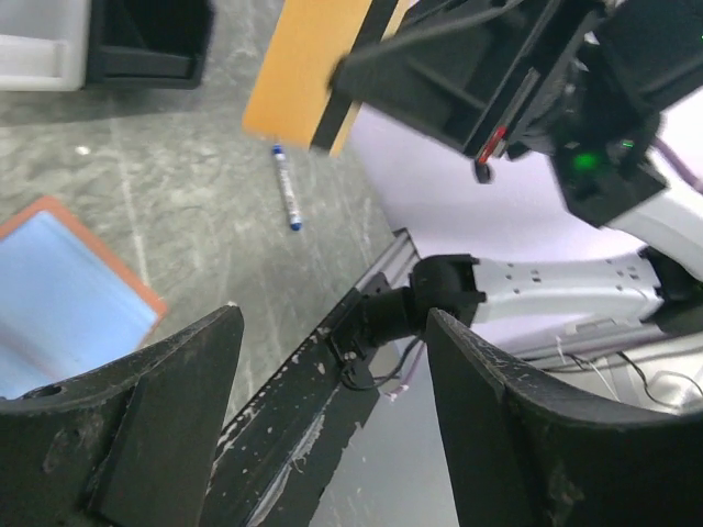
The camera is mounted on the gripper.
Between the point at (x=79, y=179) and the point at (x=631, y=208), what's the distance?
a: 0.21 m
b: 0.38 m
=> b
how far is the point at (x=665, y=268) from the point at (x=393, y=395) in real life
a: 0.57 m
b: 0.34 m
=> b
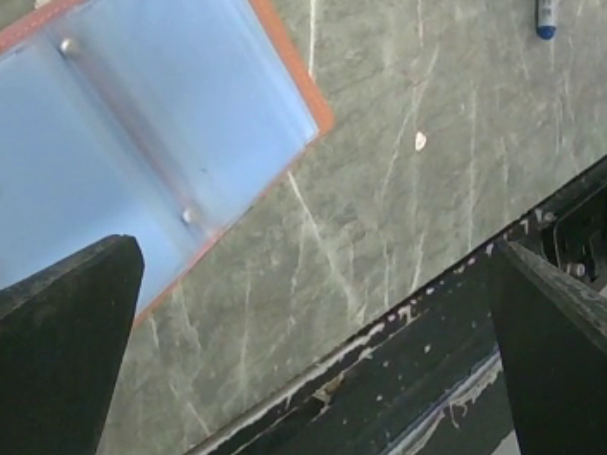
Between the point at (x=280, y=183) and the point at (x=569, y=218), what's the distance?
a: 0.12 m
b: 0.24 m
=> b
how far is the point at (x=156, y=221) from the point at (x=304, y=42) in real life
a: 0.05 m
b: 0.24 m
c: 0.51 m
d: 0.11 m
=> d
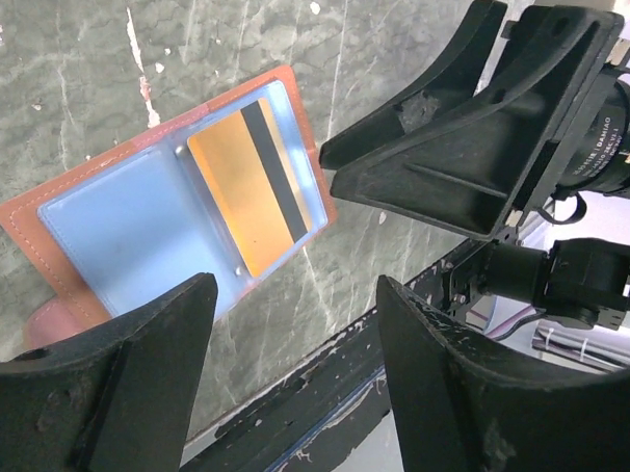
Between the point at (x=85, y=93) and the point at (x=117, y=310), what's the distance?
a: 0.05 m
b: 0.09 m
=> b
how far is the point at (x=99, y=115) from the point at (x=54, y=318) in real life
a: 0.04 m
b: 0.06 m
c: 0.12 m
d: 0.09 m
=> d
